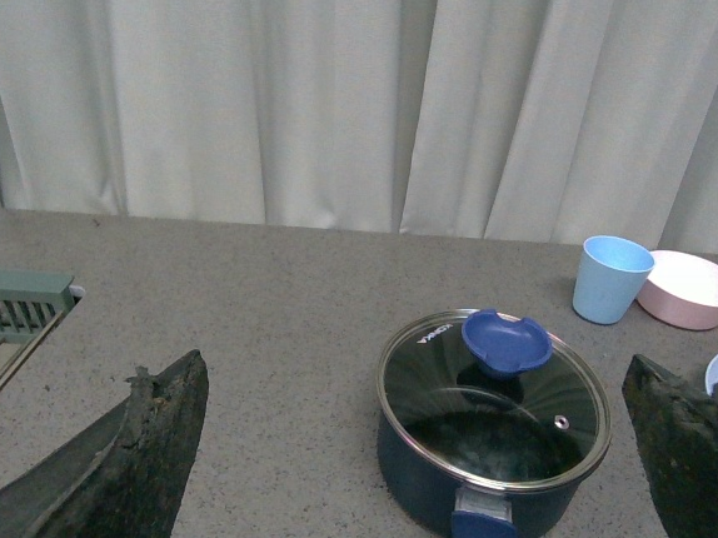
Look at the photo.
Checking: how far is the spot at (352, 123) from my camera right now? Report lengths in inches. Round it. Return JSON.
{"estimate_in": 25}
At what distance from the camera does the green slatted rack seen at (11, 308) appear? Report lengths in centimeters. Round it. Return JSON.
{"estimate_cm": 59}
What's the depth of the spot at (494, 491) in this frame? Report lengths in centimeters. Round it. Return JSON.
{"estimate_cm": 30}
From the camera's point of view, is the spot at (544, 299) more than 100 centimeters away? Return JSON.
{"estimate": false}
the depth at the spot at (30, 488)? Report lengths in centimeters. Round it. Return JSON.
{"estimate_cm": 6}
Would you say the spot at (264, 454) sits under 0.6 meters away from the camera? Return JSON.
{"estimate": true}
